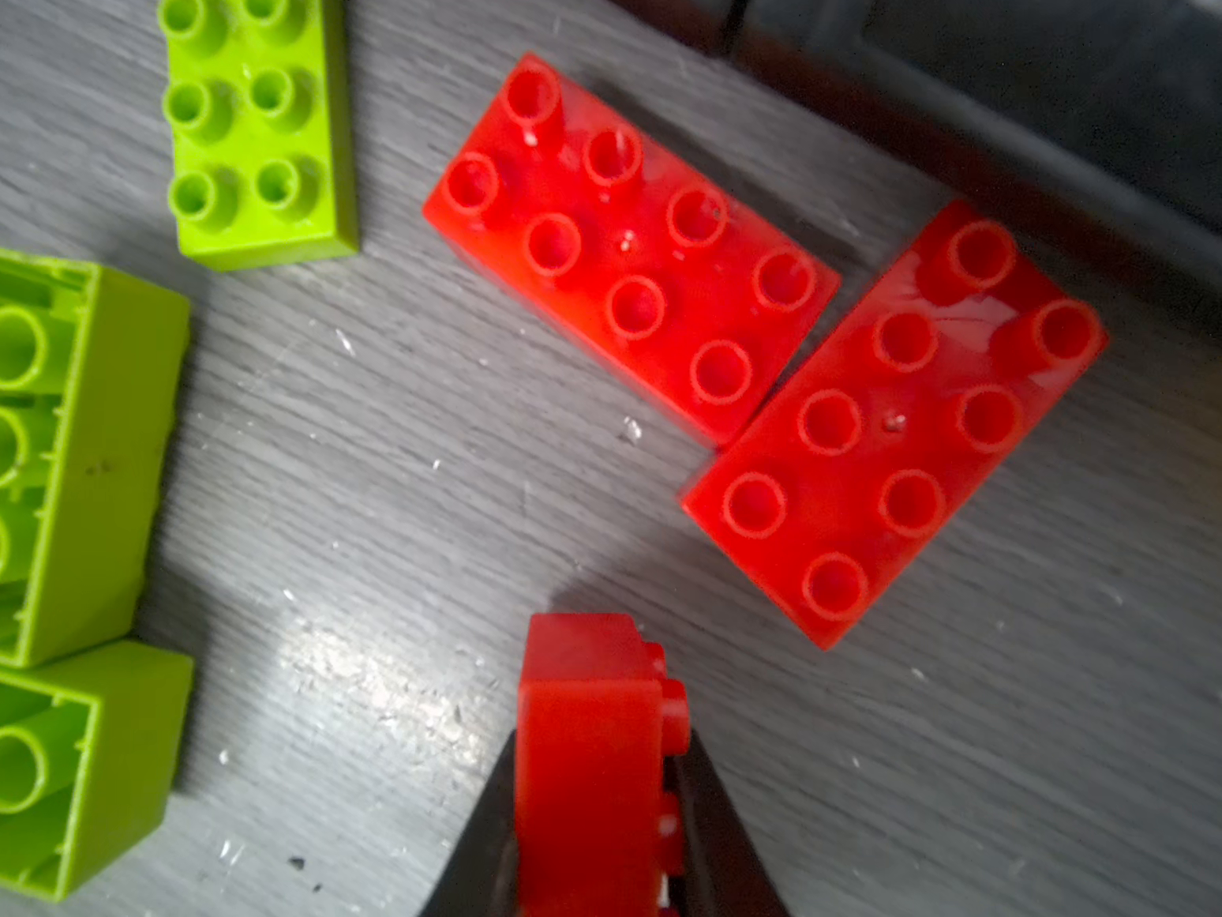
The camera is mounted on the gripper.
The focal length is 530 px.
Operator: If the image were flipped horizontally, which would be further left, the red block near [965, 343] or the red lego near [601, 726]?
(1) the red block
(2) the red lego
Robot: (1) the red block
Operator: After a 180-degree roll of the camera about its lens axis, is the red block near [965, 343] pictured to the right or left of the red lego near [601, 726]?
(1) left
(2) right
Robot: (1) left
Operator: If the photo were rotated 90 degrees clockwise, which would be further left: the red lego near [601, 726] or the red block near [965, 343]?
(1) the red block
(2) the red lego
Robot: (2) the red lego
